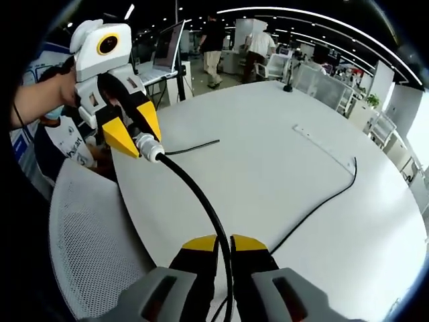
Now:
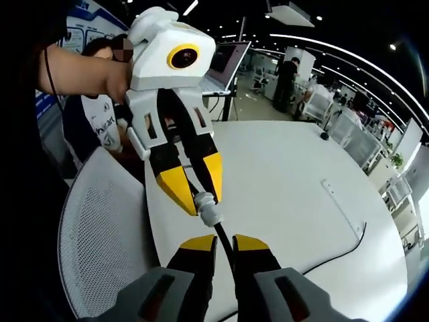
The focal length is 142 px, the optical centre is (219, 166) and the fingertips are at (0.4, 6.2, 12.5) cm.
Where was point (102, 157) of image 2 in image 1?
[71, 167]
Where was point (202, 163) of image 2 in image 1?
[136, 111]
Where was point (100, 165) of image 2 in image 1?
[71, 175]
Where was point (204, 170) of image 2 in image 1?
[139, 116]
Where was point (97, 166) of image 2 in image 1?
[68, 176]
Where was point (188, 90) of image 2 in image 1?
[120, 69]
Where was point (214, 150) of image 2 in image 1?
[146, 100]
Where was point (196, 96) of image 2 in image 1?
[127, 71]
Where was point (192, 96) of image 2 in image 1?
[124, 72]
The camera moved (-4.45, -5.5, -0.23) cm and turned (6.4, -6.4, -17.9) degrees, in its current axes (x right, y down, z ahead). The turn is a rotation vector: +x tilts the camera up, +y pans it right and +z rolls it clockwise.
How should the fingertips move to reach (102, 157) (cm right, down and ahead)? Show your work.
In image 1: (71, 167)
Lens distortion: too large to triangulate
Depth by eye ≈ 21.3 cm
Right of the camera ≈ -23.6 cm
Down from the camera ≈ -1.9 cm
From the fingertips = (right, down, depth) − fingertips = (-23.6, -1.9, 21.3) − (0.4, 6.2, 12.5) = (-24.0, -8.1, 8.8) cm
Between the fingers? no
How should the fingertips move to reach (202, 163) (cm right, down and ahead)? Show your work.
In image 1: (136, 111)
Lens distortion: too large to triangulate
Depth by eye ≈ 13.7 cm
Right of the camera = (x − centre x) × depth / focal length = (202 − 219) × 13.7 / 142 = -1.6 cm
Down from the camera = (y − centre y) × depth / focal length = (163 − 166) × 13.7 / 142 = -0.3 cm
From the fingertips = (right, down, depth) − fingertips = (-1.6, -0.3, 13.7) − (0.4, 6.2, 12.5) = (-2.0, -6.5, 1.2) cm
Between the fingers? no
